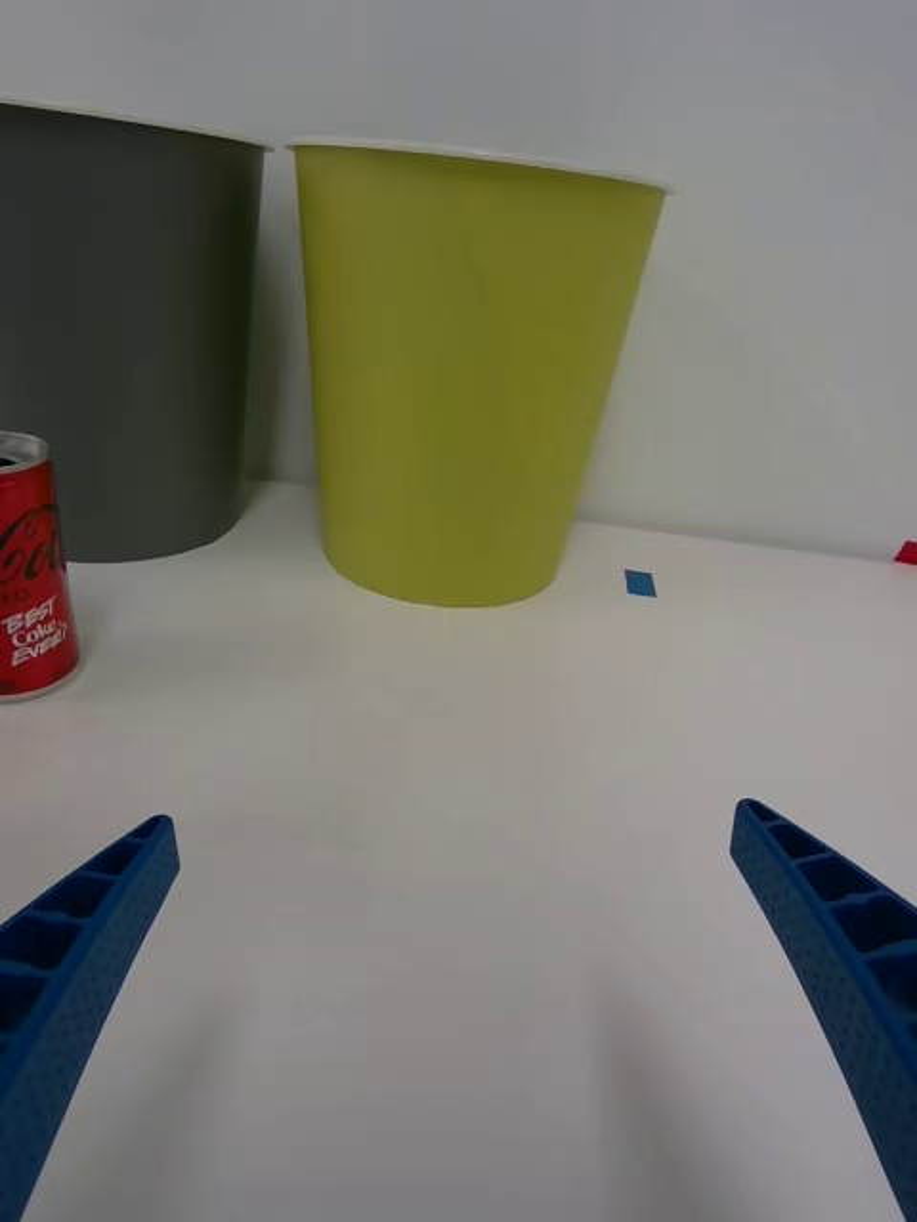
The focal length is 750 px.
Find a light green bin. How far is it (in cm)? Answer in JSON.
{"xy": [463, 354], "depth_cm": 36.4}
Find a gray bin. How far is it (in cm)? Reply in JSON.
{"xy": [125, 291], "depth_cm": 37.5}
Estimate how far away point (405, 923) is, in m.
0.247
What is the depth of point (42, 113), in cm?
32.3
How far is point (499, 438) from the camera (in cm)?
39.2
